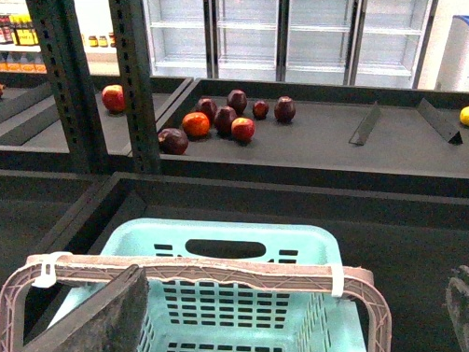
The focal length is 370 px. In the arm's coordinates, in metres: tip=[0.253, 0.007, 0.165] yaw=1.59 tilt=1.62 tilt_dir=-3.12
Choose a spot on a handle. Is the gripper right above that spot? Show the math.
Handle: at (198, 274)
Where the gripper would land: below the image
Offset right in the image ≈ -0.053 m
Offset up in the image ≈ 0.147 m
Image right, in the arm's axes = (cos(yaw), sin(yaw)) = (cos(1.59), sin(1.59)) = (-0.019, 1.000)
Image up, in the arm's axes = (-sin(yaw), cos(yaw)) = (-1.000, -0.019)
Move = offset right × image right + offset up × image up = -0.053 × (-0.019, 1.000) + 0.147 × (-1.000, -0.019) = (-0.146, -0.056) m
Target = tip + move = (0.253, 0.007) + (-0.146, -0.056) = (0.107, -0.049) m
Distance to move = √((-0.146)² + (-0.056)²) = 0.156 m
Lined up (within 0.02 m)? 0.156 ≥ 0.02, so no
